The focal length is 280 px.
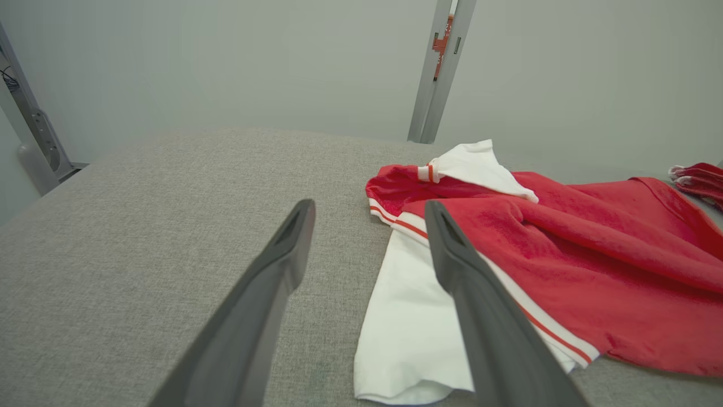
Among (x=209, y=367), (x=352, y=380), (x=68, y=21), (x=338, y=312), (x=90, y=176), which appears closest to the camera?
(x=209, y=367)

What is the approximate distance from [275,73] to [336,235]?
0.545 metres

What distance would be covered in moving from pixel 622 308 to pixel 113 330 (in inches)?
13.70

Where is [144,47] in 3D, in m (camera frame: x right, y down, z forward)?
(-0.489, -0.333, 0.595)

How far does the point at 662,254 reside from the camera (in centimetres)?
21.0

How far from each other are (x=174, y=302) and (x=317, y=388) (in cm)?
10.8

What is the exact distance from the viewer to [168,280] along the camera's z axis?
0.187 metres

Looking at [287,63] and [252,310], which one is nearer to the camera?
[252,310]

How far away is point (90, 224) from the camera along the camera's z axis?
22.3 cm

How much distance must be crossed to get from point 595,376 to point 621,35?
79.0 cm

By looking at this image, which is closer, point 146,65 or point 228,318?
point 228,318

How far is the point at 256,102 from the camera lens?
0.677 metres

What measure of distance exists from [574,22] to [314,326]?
80.1cm

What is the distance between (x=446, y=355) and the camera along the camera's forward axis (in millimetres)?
159

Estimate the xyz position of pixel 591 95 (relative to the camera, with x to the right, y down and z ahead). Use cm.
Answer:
(58.9, -25.4, 68.0)

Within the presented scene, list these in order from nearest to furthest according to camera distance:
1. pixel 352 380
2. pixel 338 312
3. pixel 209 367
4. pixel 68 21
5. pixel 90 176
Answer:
pixel 209 367
pixel 352 380
pixel 338 312
pixel 90 176
pixel 68 21

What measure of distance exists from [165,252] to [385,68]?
0.588 metres

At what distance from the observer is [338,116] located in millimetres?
703

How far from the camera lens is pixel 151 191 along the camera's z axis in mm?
261

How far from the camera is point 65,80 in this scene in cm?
62.6

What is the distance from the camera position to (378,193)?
0.255 meters

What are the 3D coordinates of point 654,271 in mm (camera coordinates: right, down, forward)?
(240, 62, 211)

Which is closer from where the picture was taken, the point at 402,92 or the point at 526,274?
the point at 526,274
